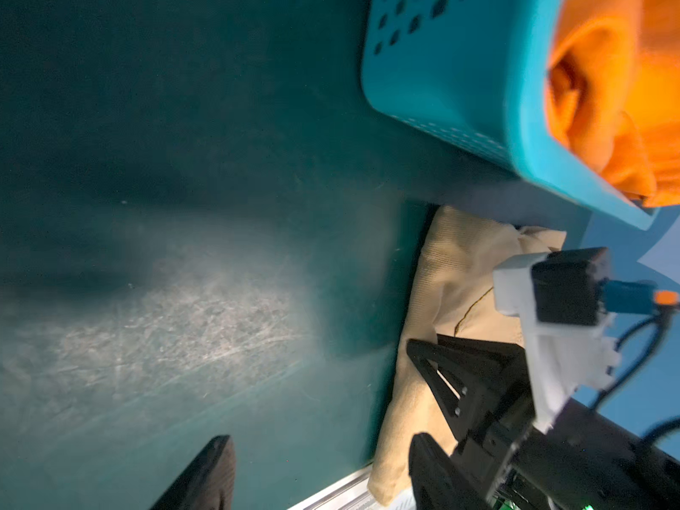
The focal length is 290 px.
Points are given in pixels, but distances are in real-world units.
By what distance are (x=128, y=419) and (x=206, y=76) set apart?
0.154 m

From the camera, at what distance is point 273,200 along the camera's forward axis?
0.150 metres

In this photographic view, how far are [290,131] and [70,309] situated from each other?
120 mm

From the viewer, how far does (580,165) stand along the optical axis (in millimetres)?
109

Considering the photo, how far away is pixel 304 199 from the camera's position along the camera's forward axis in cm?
16.1

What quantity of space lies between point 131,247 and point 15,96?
0.056m

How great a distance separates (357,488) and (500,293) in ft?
0.831

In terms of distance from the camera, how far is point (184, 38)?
0.359 ft

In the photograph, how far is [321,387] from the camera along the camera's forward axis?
0.707 ft

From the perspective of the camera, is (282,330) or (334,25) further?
(282,330)

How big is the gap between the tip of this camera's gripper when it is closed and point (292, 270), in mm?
91

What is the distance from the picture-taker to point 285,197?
0.154 metres

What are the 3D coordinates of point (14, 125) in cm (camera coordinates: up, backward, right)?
(4.0, -8.8, -10.6)

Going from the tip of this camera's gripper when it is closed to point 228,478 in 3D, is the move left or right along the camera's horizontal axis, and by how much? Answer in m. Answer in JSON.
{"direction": "left", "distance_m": 0.029}

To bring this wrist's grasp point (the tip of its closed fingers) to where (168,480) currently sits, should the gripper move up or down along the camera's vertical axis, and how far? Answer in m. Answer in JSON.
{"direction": "down", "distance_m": 0.069}

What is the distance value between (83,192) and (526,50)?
0.144 meters

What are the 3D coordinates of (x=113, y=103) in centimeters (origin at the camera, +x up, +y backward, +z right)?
(5.2, -10.1, -8.3)

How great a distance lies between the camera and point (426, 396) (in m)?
0.263

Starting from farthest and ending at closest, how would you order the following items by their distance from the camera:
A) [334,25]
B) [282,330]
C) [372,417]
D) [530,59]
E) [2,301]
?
[372,417]
[282,330]
[334,25]
[2,301]
[530,59]

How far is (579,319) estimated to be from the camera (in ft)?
0.478

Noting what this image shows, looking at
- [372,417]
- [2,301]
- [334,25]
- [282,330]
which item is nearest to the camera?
[2,301]

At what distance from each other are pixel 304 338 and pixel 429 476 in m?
0.126

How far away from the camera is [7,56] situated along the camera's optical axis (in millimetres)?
84

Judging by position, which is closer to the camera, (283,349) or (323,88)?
(323,88)

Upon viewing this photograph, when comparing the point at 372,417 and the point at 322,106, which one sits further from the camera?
the point at 372,417

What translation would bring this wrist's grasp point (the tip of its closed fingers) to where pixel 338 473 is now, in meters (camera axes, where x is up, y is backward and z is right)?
(-0.141, -0.172, 0.003)

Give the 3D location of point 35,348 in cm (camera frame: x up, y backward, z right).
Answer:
(-3.4, -10.4, -11.9)
